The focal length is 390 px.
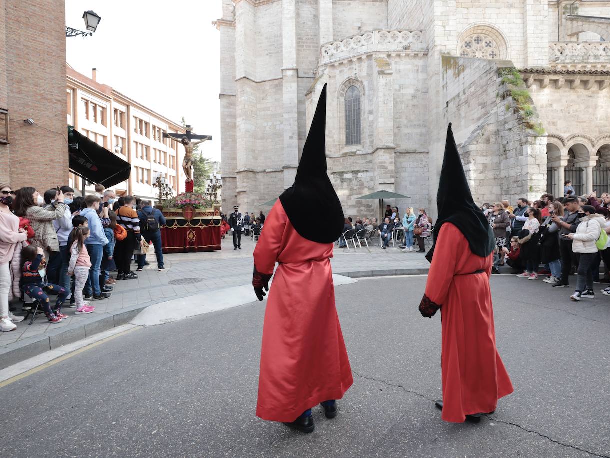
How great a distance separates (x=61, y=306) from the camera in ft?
19.7

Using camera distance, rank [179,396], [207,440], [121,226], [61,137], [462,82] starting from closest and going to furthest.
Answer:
1. [207,440]
2. [179,396]
3. [121,226]
4. [61,137]
5. [462,82]

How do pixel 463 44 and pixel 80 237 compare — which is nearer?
pixel 80 237

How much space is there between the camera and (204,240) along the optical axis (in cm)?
1533

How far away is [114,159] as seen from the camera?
45.1 feet

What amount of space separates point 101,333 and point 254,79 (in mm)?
27999

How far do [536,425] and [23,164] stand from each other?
12.0m

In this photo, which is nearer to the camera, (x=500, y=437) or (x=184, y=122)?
(x=500, y=437)

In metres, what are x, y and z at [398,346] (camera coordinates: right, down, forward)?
(1.04, 1.32, 4.41)

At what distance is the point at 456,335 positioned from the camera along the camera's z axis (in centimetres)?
275

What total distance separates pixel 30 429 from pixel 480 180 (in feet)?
53.2

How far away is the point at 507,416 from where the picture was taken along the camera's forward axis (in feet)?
9.65

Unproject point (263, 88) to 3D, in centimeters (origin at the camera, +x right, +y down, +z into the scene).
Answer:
(-322, -1087, 3022)

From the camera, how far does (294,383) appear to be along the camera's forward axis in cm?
266

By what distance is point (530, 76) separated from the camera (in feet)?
55.8

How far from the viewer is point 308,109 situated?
26.2 meters

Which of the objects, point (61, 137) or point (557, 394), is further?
point (61, 137)

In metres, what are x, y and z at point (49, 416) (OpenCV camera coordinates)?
(-1.97, 1.45, 2.98)

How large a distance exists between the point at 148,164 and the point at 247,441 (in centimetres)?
5128

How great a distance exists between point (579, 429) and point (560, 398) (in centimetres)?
47

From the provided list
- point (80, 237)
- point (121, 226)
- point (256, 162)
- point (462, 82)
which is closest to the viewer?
point (80, 237)

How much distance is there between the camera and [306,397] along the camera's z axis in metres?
2.75

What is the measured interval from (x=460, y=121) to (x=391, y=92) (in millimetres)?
5209
